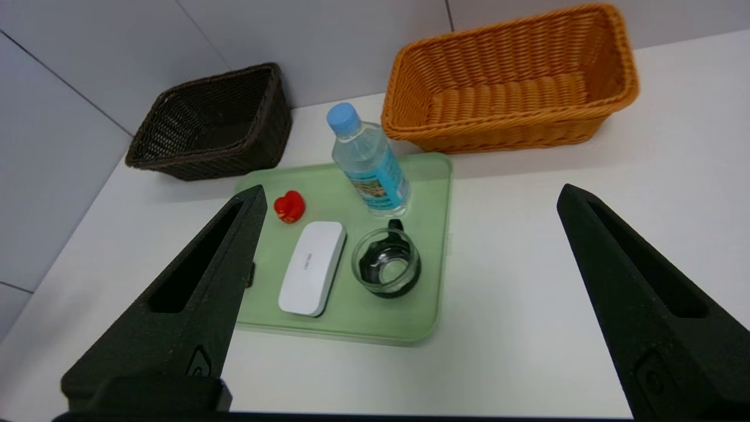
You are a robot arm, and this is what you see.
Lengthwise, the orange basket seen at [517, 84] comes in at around 28.9 centimetres.
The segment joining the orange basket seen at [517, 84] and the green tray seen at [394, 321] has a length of 38.6 centimetres.
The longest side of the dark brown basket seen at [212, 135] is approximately 29.8 centimetres.
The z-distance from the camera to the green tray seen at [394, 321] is 43.6 centimetres.
